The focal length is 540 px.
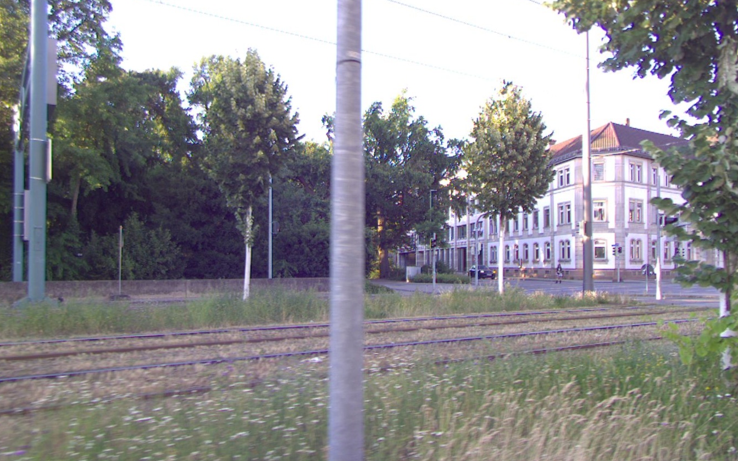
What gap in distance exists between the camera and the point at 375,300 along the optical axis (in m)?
15.3

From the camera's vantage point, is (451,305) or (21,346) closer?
(21,346)

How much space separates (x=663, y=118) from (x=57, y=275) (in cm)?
2373

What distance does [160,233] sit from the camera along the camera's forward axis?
80.4 ft

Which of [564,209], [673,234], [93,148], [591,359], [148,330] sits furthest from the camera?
[564,209]

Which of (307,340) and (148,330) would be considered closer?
(307,340)

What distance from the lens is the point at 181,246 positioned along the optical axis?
84.5 feet

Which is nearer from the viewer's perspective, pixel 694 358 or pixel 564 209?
pixel 694 358

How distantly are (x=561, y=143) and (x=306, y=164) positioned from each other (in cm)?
3271

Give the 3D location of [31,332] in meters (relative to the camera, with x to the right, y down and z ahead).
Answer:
(-5.94, 1.71, 9.00)

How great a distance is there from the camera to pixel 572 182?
5705 cm

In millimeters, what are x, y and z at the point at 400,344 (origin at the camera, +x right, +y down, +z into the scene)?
(466, 1681, 8285)

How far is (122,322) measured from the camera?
33.2 feet

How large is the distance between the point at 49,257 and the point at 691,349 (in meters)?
22.9

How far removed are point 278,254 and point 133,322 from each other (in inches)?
739

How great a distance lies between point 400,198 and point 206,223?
1259 inches

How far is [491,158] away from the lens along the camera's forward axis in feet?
64.3

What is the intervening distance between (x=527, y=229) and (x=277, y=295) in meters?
57.1

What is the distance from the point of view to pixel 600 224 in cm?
5573

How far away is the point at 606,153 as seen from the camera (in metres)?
55.8

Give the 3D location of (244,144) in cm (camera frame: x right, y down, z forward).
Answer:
(-331, -219, 1417)

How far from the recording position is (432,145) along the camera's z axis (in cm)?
5404

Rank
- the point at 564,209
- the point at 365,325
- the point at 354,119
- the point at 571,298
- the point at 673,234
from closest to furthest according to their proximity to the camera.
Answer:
the point at 354,119 → the point at 673,234 → the point at 365,325 → the point at 571,298 → the point at 564,209
